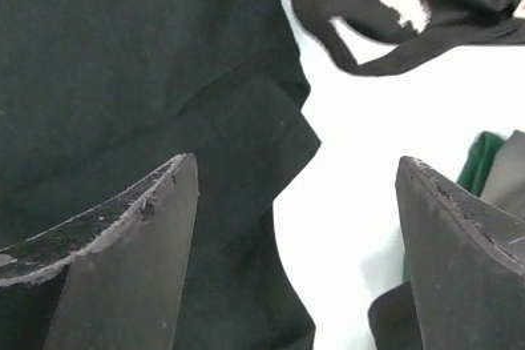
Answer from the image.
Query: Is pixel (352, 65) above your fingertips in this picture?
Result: Yes.
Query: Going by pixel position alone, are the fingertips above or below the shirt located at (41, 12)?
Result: In the photo, the fingertips are below the shirt located at (41, 12).
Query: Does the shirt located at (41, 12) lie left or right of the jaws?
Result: To reach the shirt located at (41, 12), the hand has to go left.
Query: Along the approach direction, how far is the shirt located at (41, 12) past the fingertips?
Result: Depth-wise, along the approach, the shirt located at (41, 12) lies in front of the fingers by 150 millimetres.
